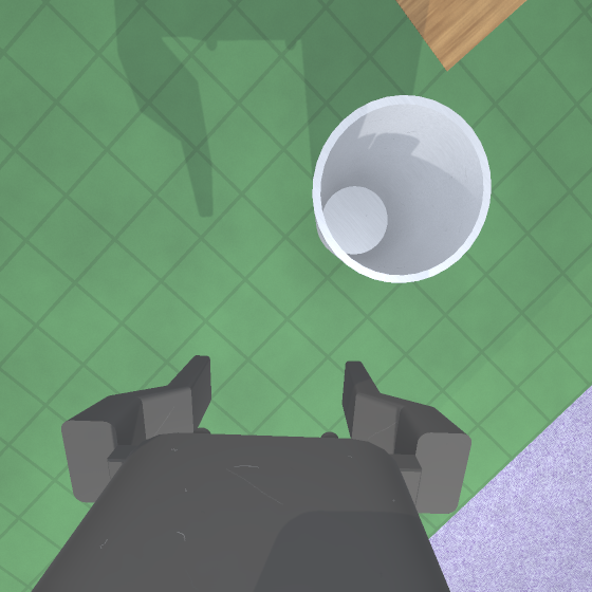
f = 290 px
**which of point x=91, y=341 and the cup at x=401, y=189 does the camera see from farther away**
Point x=91, y=341.

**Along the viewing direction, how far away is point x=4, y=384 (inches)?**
7.5 inches.

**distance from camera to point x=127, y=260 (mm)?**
184 millimeters.

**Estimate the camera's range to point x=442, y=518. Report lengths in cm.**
21.5 centimeters.

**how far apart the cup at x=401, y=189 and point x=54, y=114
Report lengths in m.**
0.206 meters.

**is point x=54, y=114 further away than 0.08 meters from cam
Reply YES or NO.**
YES.

